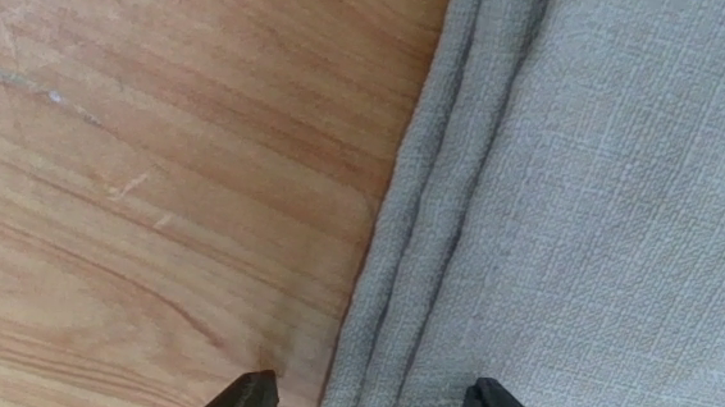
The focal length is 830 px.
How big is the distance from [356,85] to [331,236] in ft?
0.087

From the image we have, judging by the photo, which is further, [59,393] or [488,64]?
[59,393]

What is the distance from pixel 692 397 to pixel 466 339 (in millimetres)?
48

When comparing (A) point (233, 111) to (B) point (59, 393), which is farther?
(B) point (59, 393)

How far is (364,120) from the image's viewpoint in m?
0.134

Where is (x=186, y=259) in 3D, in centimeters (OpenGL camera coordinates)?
(-3.0, -1.0, -14.2)

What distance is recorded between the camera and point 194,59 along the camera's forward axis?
0.128 m

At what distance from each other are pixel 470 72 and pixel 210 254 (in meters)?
0.053

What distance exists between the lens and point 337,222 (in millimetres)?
140

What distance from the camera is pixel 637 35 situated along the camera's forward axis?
0.424 feet

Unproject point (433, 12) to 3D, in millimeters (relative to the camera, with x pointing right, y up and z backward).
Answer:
(11, 28, -127)

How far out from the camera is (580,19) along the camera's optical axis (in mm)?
127

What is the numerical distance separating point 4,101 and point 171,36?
0.093 ft

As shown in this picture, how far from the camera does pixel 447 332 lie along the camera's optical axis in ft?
0.492

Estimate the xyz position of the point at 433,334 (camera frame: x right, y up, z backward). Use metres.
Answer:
(0.013, -0.024, -0.150)

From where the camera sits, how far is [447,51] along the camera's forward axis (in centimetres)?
12.9

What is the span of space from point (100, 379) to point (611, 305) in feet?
0.313

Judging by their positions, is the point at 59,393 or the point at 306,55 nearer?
the point at 306,55

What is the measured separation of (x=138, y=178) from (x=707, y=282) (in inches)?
3.97

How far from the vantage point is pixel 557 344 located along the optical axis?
152 mm

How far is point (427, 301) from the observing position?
14.7cm
